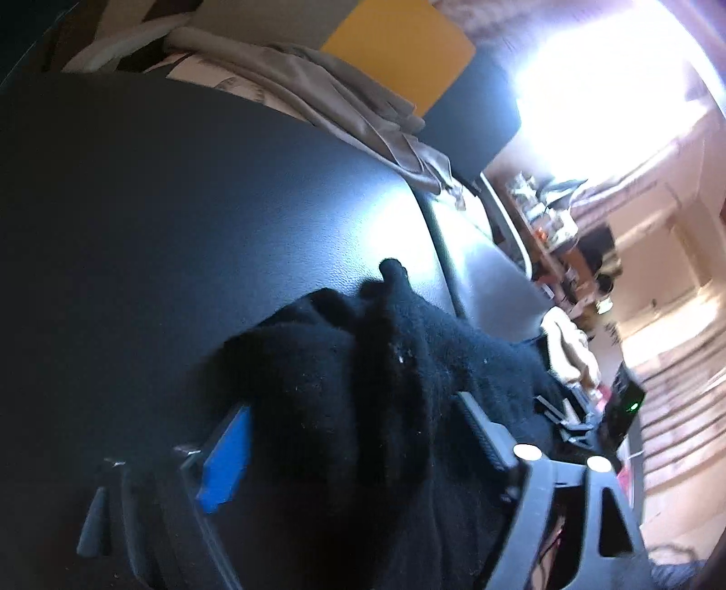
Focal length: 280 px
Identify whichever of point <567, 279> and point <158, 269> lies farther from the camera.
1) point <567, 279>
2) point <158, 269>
1
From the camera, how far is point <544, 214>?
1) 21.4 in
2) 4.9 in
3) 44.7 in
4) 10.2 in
3
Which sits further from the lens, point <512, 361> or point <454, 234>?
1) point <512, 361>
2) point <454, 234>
2
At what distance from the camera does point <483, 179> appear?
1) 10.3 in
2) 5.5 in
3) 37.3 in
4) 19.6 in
3
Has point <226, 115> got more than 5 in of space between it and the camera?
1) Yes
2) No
1
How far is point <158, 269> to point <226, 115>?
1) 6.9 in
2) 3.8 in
1
